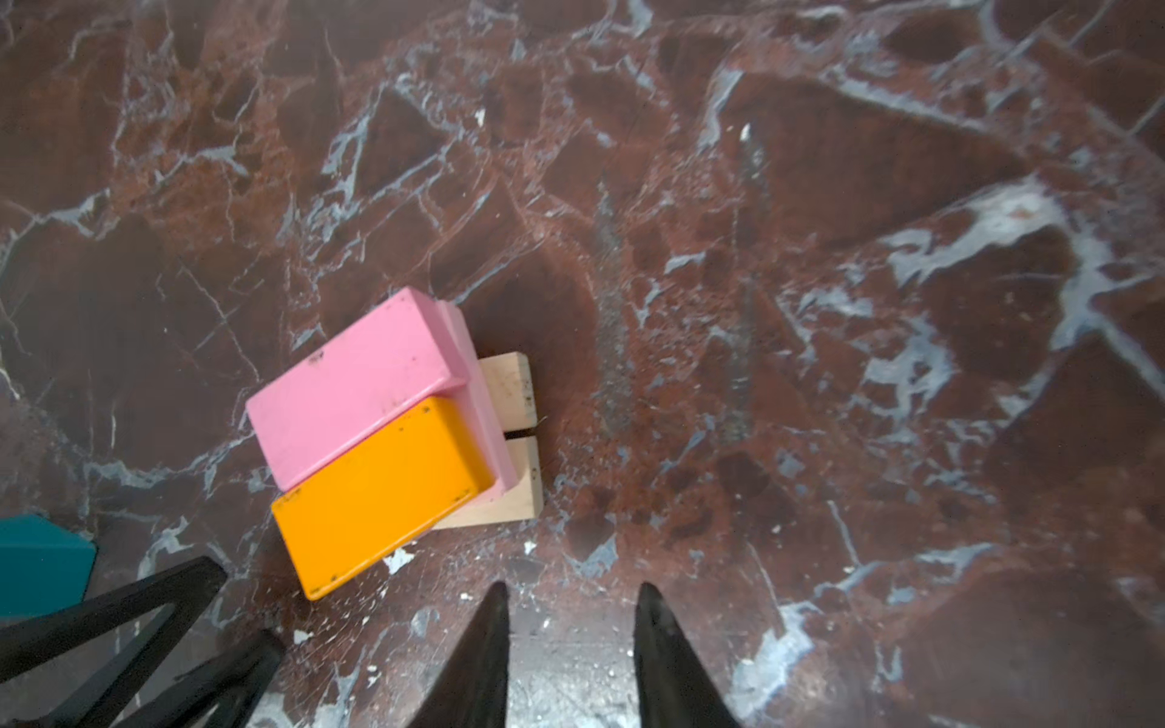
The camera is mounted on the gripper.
Work out the camera-relative left/right, up/down and forward/back move that takes the orange block located at 414,471 to the spot where the pink block located at 394,360 is. Use inches.
Left 0.3 in, up 1.1 in, forward 0.1 in

Given a 2 in finger opening, is the pink block located at 394,360 too wide? Yes or no?
No

With fingers that open to 2 in, is the orange block located at 414,471 too wide for the gripper to close around it? Yes or no?
No

